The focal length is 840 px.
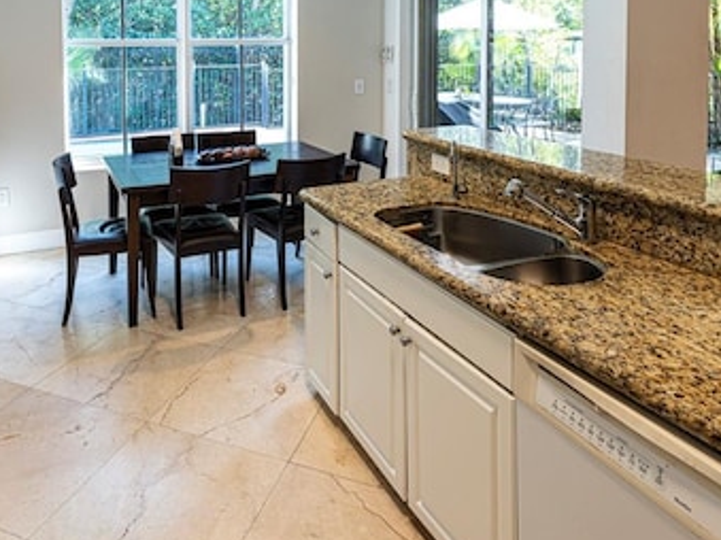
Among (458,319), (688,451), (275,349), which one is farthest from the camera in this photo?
(275,349)

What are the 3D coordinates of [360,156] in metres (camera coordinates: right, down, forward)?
(0.00, -0.77, 5.74)

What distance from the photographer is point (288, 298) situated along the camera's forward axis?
5.03 m

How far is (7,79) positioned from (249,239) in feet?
7.76

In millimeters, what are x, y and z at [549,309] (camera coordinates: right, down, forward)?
(404, 85, 1795)

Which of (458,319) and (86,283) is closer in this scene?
(458,319)

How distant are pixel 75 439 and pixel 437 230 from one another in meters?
1.60

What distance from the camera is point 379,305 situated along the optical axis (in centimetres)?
264

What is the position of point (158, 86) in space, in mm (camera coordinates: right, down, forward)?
(-1608, -1458, 6732)

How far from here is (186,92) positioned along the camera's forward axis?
6819 millimetres

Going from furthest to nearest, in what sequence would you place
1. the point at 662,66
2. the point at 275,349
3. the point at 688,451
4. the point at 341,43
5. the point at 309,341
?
the point at 341,43 > the point at 662,66 > the point at 275,349 > the point at 309,341 > the point at 688,451

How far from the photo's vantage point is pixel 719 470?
1218 millimetres

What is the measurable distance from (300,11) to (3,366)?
4.25 m

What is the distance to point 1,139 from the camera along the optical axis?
609 cm

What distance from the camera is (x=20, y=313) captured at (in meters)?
4.76

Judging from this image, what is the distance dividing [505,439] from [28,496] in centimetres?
172

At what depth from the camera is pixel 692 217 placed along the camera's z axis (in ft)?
6.90

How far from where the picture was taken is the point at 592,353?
60.5 inches

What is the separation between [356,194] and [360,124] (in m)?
4.30

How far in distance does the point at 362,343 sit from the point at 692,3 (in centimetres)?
350

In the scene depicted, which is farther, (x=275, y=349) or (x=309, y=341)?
(x=275, y=349)

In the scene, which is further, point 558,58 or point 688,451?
point 558,58

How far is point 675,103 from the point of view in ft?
17.0
